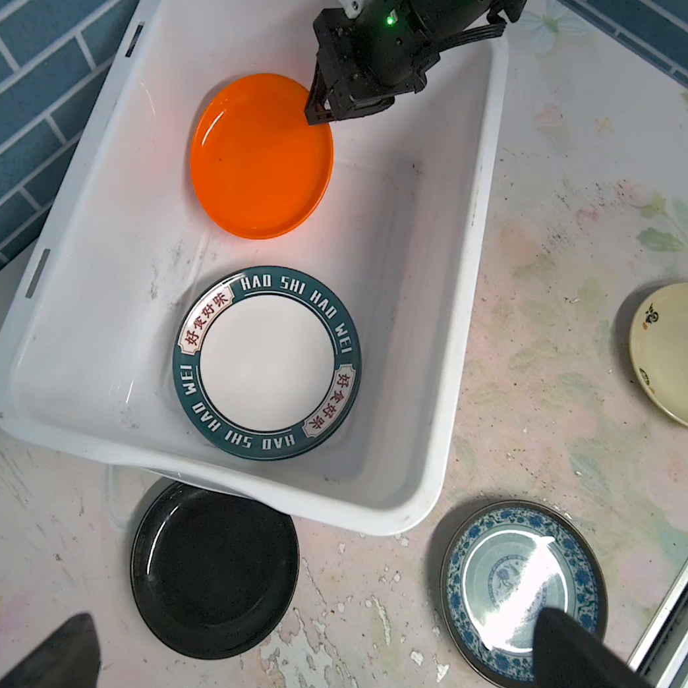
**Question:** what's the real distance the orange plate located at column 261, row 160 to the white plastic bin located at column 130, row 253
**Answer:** 6.4 in.

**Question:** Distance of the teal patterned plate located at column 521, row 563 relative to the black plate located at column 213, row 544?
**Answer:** 11.3 in.

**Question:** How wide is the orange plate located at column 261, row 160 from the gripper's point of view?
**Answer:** 5.8 in.

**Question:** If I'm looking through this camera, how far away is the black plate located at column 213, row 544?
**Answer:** 16.0 in.

